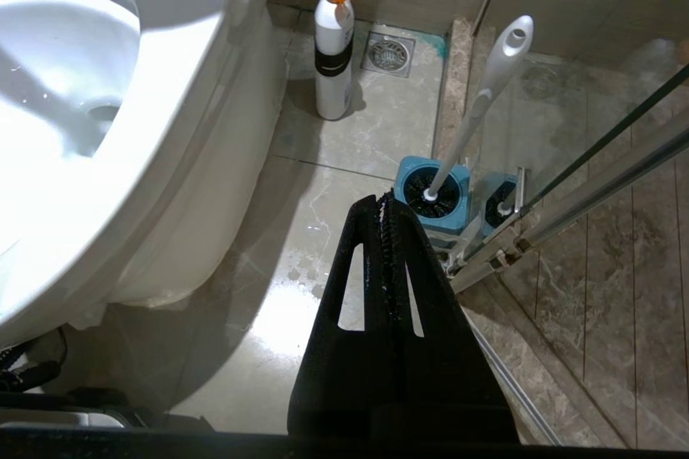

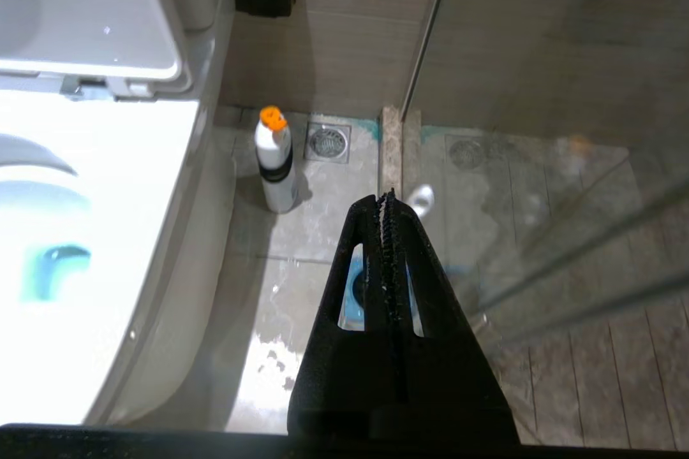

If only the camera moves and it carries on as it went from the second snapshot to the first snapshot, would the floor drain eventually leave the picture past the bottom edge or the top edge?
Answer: the top edge
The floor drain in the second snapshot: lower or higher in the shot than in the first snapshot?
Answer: lower
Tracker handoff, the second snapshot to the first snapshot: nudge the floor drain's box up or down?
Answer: up
